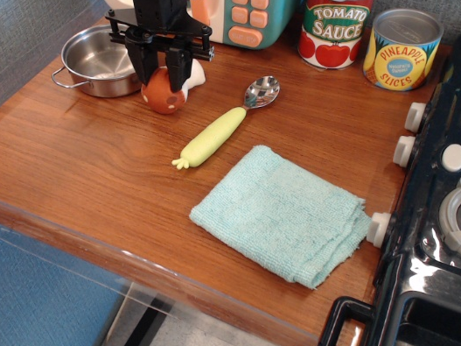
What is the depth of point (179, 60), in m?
0.463
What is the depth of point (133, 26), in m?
0.463
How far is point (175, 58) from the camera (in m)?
0.463
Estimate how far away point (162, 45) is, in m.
0.472
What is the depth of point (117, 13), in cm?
47.4
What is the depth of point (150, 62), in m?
0.503
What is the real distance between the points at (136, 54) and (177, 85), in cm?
4.6
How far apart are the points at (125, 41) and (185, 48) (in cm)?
5.6
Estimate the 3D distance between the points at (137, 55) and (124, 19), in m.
0.033
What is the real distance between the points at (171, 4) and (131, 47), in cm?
5.6
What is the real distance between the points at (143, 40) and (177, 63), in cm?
4.0
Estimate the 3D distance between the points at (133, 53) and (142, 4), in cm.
5.3
